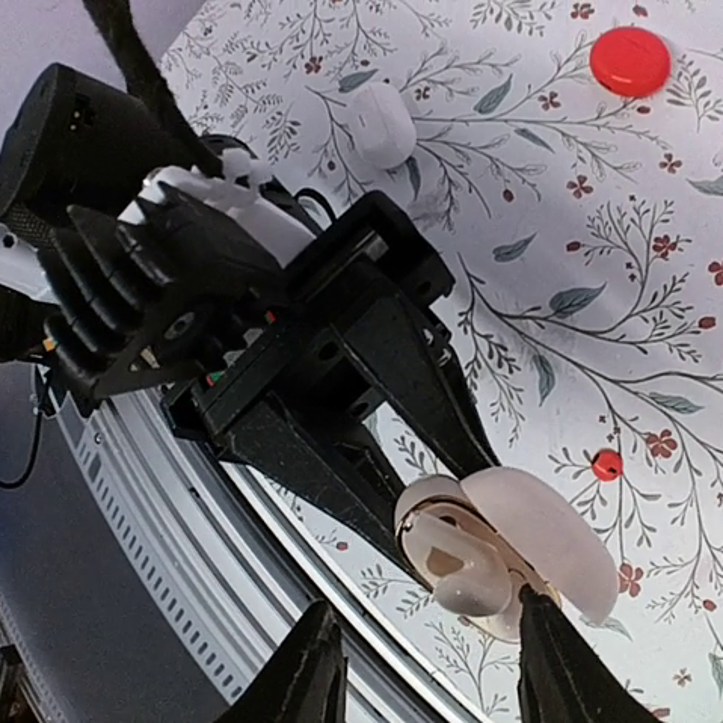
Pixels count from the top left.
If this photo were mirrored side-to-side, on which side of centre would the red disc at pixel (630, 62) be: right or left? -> left
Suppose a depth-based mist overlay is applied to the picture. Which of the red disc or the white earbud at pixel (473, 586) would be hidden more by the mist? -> the red disc
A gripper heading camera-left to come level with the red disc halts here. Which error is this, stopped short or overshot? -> overshot
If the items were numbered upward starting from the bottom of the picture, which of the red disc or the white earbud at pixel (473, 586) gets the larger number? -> the red disc
